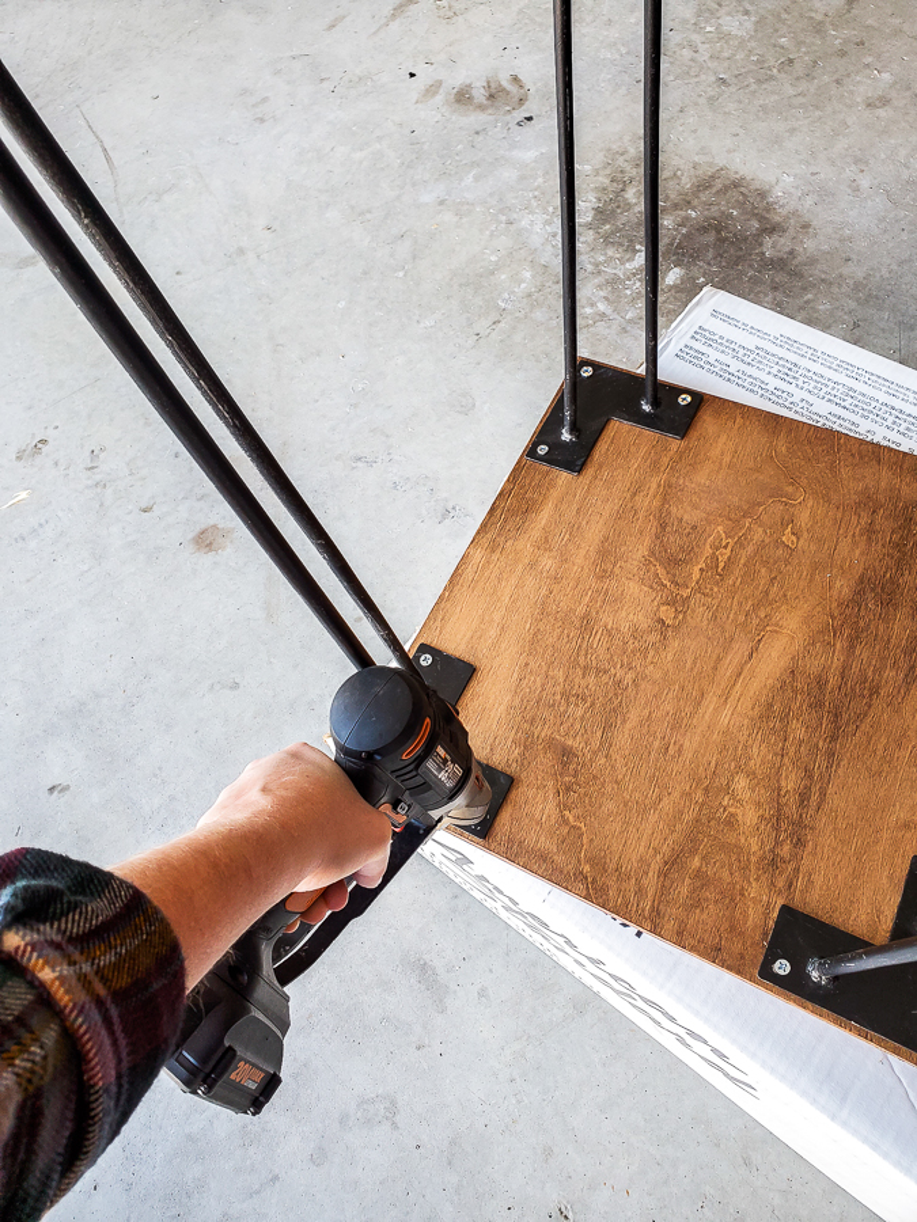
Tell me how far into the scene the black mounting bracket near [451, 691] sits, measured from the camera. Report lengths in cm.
Looks like 73.3 centimeters.
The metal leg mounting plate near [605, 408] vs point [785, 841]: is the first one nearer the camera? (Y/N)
N
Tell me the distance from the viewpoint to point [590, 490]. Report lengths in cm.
Point [590, 490] sits about 78.2 centimeters away.
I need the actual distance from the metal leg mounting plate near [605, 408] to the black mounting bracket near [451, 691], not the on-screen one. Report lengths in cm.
The distance is about 23.6 centimeters.
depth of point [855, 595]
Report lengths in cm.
Close to 71.4 centimeters.
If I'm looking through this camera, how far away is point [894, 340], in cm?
Estimated at 117.4 centimeters.
